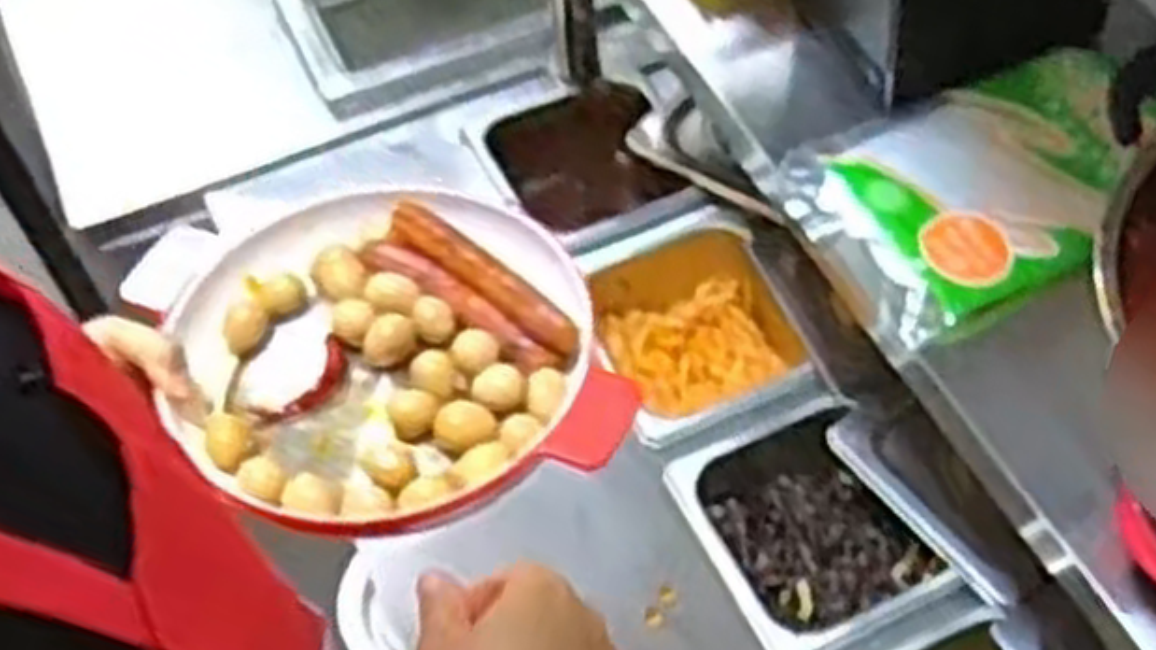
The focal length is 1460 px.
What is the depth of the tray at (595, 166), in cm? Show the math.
Edges: (496, 171), (650, 100)
True size: about 13.6 cm
Size in the image = sqrt((650 - 496)^2 + (171 - 100)^2) = 170 px
Distance = focal length * true size / size in the image = 1460 * 13.6 / 170 = 116.8 cm
